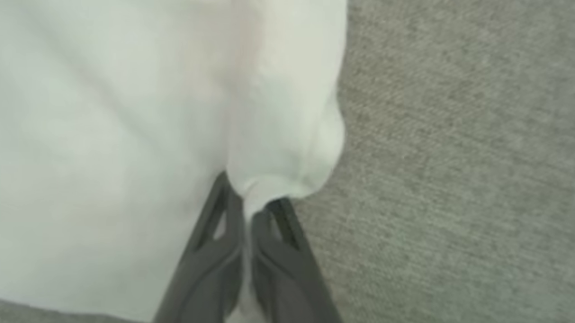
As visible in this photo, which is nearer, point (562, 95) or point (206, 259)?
point (206, 259)

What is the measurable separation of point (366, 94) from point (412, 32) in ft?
0.054

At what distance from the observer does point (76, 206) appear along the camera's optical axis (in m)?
0.096

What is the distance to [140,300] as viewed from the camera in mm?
102

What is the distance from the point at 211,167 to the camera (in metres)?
0.096

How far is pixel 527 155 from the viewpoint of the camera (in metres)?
0.105

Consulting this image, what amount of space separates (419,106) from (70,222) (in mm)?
83

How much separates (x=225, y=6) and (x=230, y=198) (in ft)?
0.129

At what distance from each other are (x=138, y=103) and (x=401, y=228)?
0.065 metres

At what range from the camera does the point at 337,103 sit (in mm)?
100

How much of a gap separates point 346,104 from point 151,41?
0.044m

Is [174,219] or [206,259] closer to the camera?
[206,259]

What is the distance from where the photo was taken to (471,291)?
0.358 feet

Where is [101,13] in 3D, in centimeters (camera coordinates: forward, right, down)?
(8.9, -3.9, -3.1)

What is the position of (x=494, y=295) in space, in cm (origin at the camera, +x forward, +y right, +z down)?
(11.0, 4.7, 3.1)

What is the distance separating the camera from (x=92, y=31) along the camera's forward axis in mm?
89

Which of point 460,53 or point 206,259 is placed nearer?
point 206,259

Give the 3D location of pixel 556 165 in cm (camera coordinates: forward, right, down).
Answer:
(10.6, 5.9, 0.1)

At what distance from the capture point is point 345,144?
0.101 meters

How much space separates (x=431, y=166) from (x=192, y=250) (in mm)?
57

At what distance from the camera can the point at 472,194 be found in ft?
0.346
